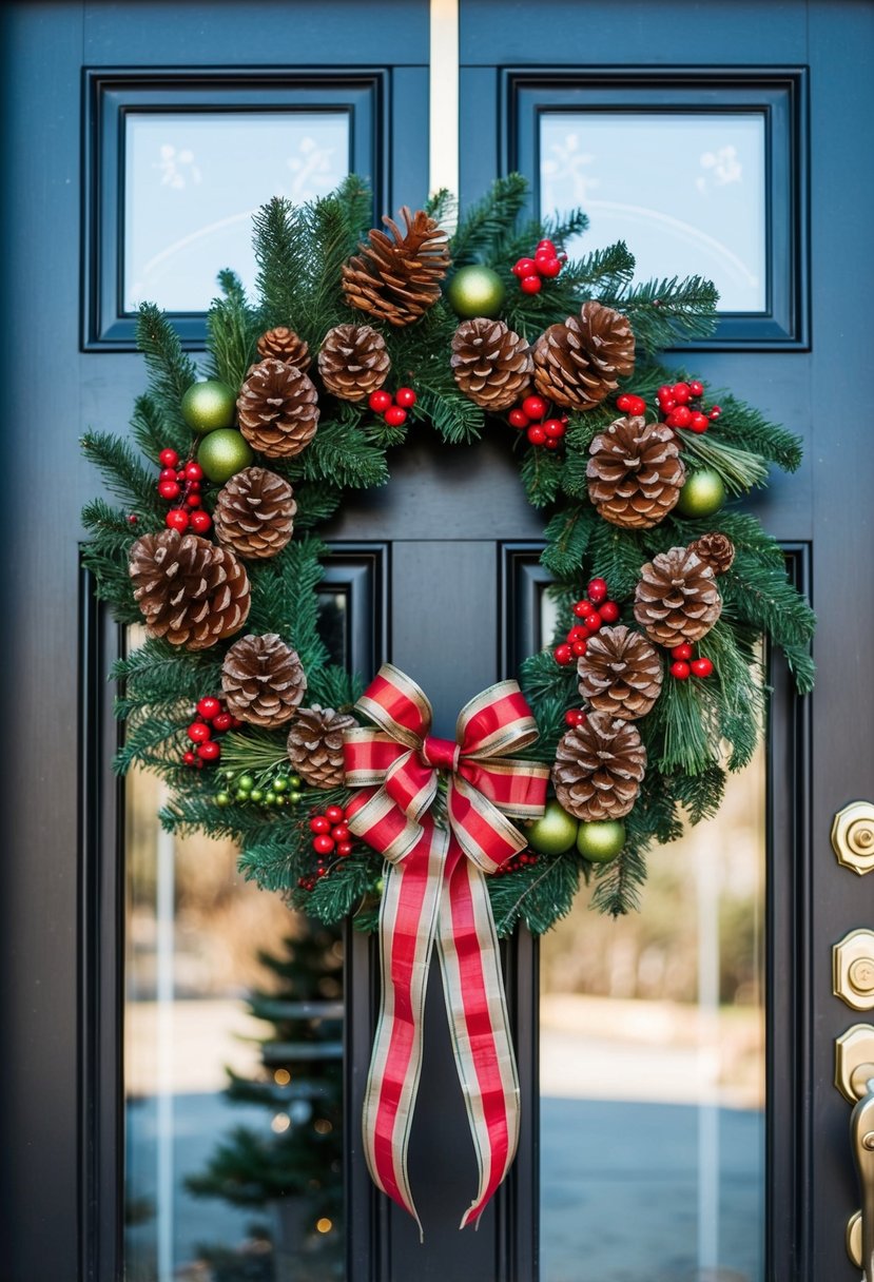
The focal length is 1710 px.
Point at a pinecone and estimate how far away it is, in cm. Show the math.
Pixel: (189, 588)
Edges: (135, 542), (237, 630)
Apparent size = √((237 − 135)² + (630 − 542)²) = 135 px
Physical size ≈ 11.0 cm
Distance from the camera = focal length × physical size / apparent size = 1710 × 11.0 / 135 = 139.3 cm
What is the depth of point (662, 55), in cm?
155.0
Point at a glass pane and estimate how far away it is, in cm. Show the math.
Pixel: (665, 193)
Edges: (540, 125), (762, 244)
Apparent size = √((762 − 540)² + (244 − 125)²) = 252 px
Physical size ≈ 23.1 cm
Distance from the camera = focal length × physical size / apparent size = 1710 × 23.1 / 252 = 156.8 cm
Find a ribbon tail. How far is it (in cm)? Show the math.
Pixel: (400, 1013)
Edges: (420, 1232), (431, 829)
Apparent size = √((431 − 420)² + (1232 − 829)²) = 403 px
Physical size ≈ 33.4 cm
Distance from the camera = focal length × physical size / apparent size = 1710 × 33.4 / 403 = 141.7 cm
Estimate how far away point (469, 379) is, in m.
1.428
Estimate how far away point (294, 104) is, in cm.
156.0
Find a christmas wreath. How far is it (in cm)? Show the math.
Pixel: (599, 552)
Edges: (361, 183), (476, 1215)
Apparent size = √((476 − 361)² + (1215 − 183)²) = 1038 px
Physical size ≈ 86.8 cm
Distance from the camera = focal length × physical size / apparent size = 1710 × 86.8 / 1038 = 143.0 cm
